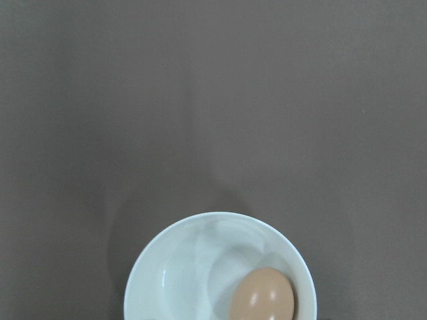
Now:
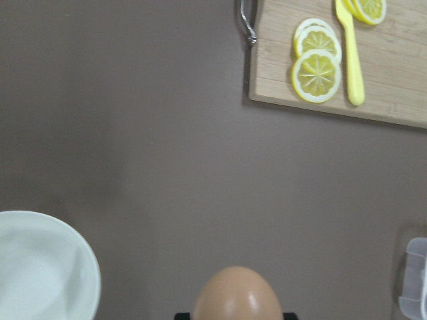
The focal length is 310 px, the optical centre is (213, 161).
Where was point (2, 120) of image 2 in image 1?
[156, 113]
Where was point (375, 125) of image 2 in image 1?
out of view
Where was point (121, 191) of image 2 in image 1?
[292, 179]
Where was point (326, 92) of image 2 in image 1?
out of view
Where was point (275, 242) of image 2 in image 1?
out of view
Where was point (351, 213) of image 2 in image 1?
out of view
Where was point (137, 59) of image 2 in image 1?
[291, 16]
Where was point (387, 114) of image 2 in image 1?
out of view
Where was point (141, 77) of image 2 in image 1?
[299, 37]
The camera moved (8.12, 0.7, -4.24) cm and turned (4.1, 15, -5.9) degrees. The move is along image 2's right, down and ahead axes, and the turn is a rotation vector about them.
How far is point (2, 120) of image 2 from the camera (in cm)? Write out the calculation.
Same point in image 1: (156, 113)
Lens distortion: small
Without the rotation = (156, 113) rotated by (-4.1, -15, 5.9) degrees = (72, 122)
Disparity in x = 72 − 2 = 70 px
Pixels from centre = 72 − 213 = -141 px
Depth = (focal length × move right − pixels from centre × move ahead) / disparity = (310 × 8.12 − (-141) × (-4.24)) / 70 = (2517.2 − 597.84) / 70 = 1919.36 / 70 = 27.4 cm
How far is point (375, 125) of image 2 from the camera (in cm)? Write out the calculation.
Same point in image 1: out of view, so can't triangulate
Depth ≈ 37.3 cm
